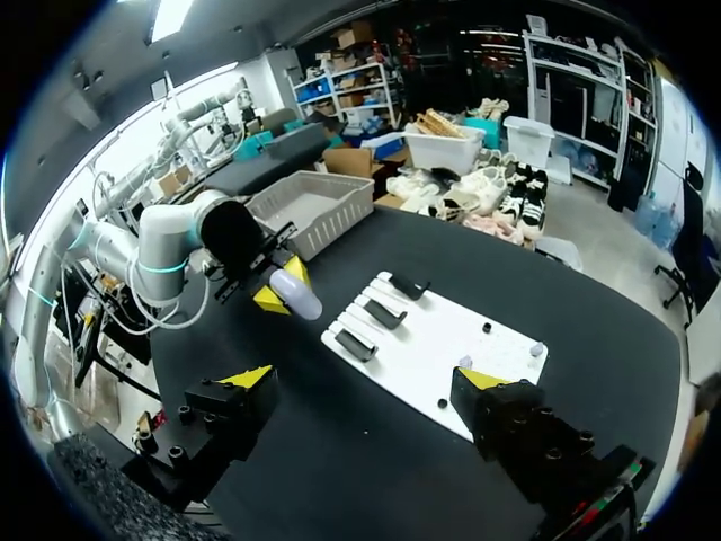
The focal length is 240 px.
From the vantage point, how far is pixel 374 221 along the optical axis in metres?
0.541

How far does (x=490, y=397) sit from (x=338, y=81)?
4.447m

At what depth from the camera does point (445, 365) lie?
0.912 feet

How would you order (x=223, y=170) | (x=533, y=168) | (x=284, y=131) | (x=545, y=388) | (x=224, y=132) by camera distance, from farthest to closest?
(x=284, y=131), (x=223, y=170), (x=224, y=132), (x=533, y=168), (x=545, y=388)

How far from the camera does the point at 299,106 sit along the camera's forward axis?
3.775 m

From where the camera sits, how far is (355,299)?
15.14 inches

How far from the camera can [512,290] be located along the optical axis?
33.3 centimetres

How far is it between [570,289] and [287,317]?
50.6 centimetres

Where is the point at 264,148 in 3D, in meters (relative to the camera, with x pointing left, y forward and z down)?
(0.868, 1.669, -1.156)

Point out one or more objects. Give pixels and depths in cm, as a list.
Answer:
- board (434, 339): 30.6 cm

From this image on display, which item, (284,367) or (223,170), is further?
(223,170)

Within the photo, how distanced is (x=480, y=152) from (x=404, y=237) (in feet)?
3.177

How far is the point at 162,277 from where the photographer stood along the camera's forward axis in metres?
0.292

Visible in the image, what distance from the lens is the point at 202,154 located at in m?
2.053

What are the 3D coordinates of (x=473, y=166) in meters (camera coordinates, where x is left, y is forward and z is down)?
(-0.570, 1.052, -0.616)

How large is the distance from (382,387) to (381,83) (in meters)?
3.725

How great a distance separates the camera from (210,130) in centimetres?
219.3

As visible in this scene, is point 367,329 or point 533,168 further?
point 533,168
